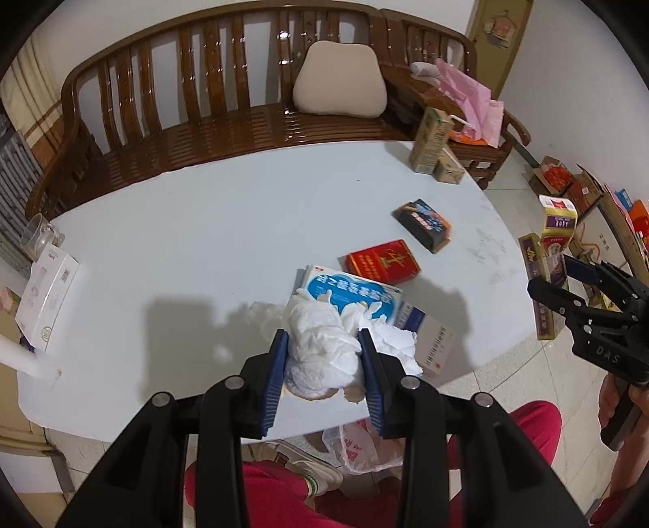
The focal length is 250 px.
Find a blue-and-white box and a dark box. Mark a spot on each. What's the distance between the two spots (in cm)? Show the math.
Blue-and-white box: pixel (351, 295), depth ≈ 27.0 cm
Dark box: pixel (423, 223), depth ≈ 34.3 cm
Gap in the image plane ≈ 15.2 cm
Depth gap = 34.3 - 27.0 = 7.3 cm
Distance = √(gap in the image plane² + depth gap²) = √(15.2² + 7.3²) = 16.9 cm
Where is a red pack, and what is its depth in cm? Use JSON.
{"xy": [383, 261], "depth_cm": 31.1}
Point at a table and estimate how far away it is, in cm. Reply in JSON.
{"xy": [183, 252], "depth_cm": 32.1}
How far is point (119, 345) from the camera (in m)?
0.245
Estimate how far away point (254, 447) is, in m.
0.601
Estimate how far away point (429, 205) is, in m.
0.400
